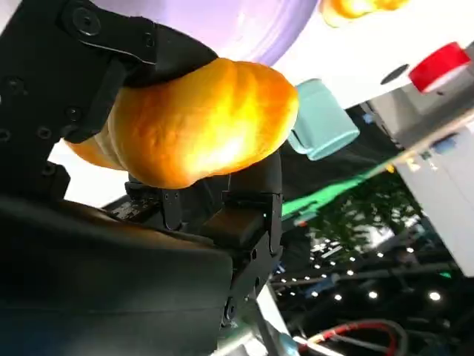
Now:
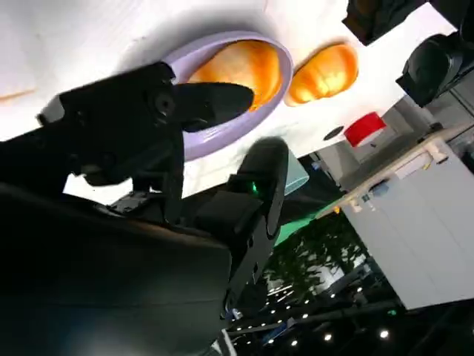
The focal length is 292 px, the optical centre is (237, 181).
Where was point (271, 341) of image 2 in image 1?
[315, 294]
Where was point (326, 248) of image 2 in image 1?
[375, 207]
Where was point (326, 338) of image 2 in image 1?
[371, 296]
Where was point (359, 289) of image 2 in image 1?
[410, 250]
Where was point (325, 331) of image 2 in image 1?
[370, 288]
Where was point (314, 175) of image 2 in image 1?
[366, 129]
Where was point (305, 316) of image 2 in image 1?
[350, 273]
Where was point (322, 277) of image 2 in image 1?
[370, 237]
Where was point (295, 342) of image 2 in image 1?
[339, 296]
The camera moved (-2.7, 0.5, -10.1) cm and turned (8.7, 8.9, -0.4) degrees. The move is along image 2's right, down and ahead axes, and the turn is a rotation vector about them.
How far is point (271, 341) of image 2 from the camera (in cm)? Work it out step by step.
Same point in image 1: (315, 294)
Lens distortion: small
Corrected for the turn = (315, 294) rotated by (-8.7, -8.9, 0.4) degrees = (271, 345)
Parallax in y = 345 − 341 = 4 px, too small to triangulate
Depth by eye ≈ 464.0 cm
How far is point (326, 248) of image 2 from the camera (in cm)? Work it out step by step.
Same point in image 1: (375, 207)
Lens distortion: small
Corrected for the turn = (375, 207) rotated by (-8.7, -8.9, 0.4) degrees = (325, 251)
Parallax in y = 251 − 248 = 3 px, too small to triangulate
Depth by eye ≈ 362.5 cm
